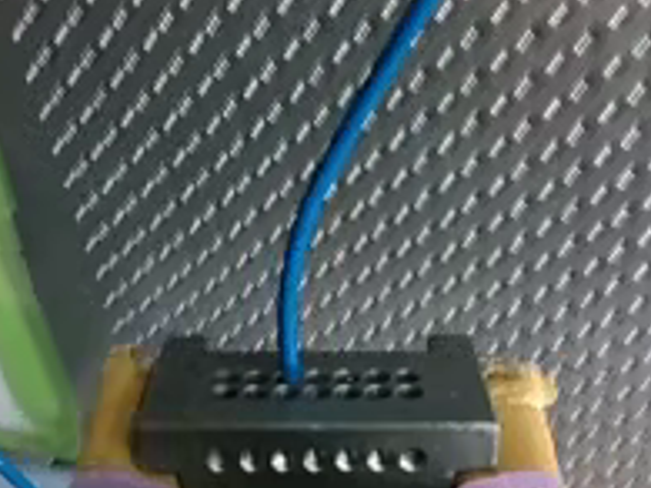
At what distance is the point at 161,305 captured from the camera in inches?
20.49

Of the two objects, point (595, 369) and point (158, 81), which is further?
point (595, 369)

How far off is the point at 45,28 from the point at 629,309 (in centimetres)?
27.7

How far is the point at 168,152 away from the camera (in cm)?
44.6

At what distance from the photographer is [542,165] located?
0.402 meters

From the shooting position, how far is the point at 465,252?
17.47 inches

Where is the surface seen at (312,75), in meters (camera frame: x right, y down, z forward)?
(-0.005, -0.067, 0.400)

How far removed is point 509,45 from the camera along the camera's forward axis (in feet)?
1.214

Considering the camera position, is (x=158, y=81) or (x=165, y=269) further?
(x=165, y=269)

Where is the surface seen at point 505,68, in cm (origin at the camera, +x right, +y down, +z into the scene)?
(6.7, -6.6, 37.8)

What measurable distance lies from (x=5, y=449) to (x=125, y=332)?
18.2 centimetres

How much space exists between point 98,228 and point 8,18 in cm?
11.6

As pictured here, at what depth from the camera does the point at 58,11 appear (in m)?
0.409

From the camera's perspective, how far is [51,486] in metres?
0.652

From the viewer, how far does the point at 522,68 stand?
37.5 centimetres

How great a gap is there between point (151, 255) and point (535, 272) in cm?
18.6

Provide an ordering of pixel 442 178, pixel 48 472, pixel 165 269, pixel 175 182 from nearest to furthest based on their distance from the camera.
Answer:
pixel 442 178
pixel 175 182
pixel 165 269
pixel 48 472

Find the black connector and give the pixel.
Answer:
[315, 426]

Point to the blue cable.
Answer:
(382, 88)
